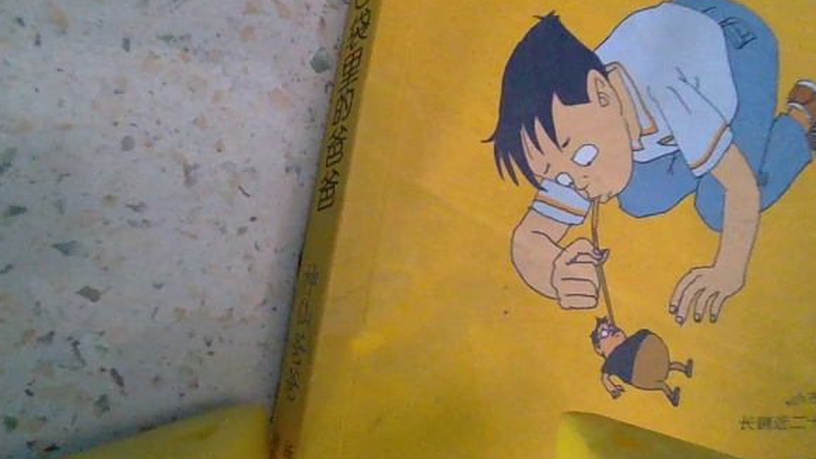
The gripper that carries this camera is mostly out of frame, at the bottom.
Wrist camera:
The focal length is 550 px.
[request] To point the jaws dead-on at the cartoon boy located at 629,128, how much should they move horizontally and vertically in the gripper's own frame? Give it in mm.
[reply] It's 46 millimeters to the right and 41 millimeters up in the gripper's frame.
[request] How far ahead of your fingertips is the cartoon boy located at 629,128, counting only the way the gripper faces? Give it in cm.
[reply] 4.8 centimeters.
